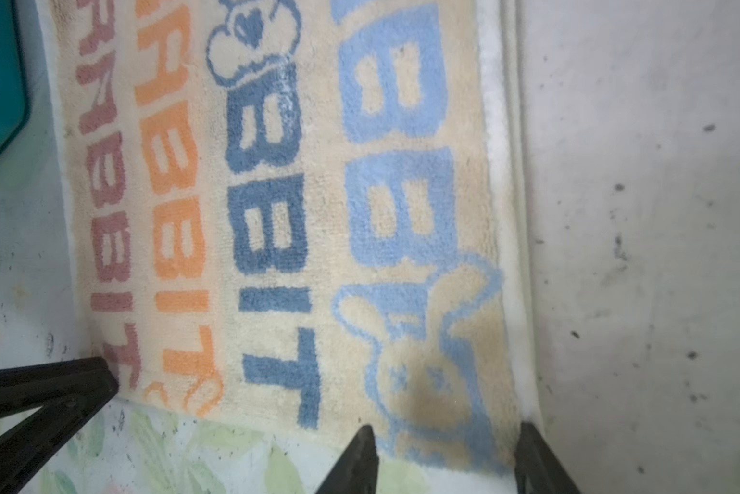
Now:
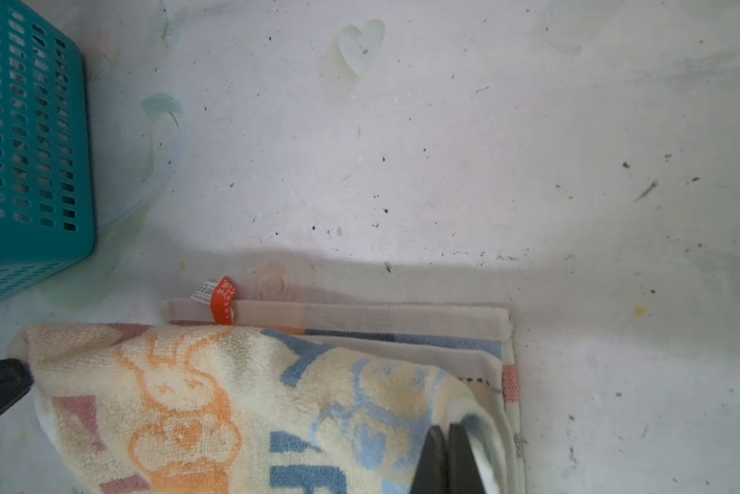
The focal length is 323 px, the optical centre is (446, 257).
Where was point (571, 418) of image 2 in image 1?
[618, 187]
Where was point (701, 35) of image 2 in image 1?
out of view
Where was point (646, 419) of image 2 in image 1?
out of view
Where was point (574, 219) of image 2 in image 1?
out of view
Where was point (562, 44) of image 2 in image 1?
out of view
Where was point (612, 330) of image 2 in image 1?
[700, 13]
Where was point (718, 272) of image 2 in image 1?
out of view
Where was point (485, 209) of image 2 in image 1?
out of view
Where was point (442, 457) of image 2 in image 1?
on the gripper
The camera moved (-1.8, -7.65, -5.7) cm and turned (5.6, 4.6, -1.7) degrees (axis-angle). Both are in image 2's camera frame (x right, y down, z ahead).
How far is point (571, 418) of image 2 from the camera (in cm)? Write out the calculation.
In image 1: (618, 187)
Lens distortion: small, but non-square pixels can throw off triangulation
Depth by eye: about 14.9 cm
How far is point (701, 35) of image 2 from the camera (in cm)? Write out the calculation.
In image 1: out of view, so can't triangulate
Depth by eye: about 14.3 cm
